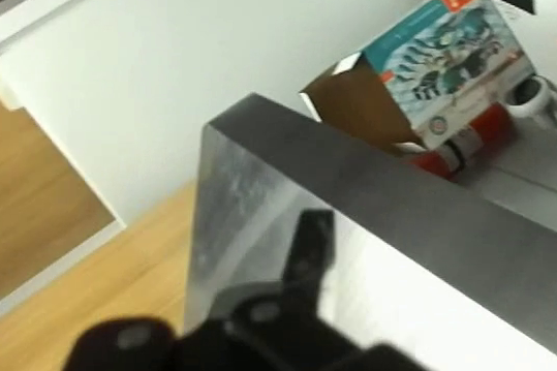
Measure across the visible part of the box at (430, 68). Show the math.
Actual size: about 26.7 cm
Edge pixels: (398, 22), (468, 122)
Size in pixels = sqrt((468 - 398)^2 + (122 - 22)^2) = 122 px
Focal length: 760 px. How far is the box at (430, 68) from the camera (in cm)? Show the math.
Distance from the camera = focal length * actual size / size in pixels = 760 * 26.7 / 122 = 166.3 cm
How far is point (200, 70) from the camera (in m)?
1.570
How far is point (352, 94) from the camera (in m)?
1.607
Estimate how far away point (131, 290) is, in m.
1.302
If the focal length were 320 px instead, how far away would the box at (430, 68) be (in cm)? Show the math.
Distance from the camera = focal length * actual size / size in pixels = 320 * 26.7 / 122 = 70.0 cm
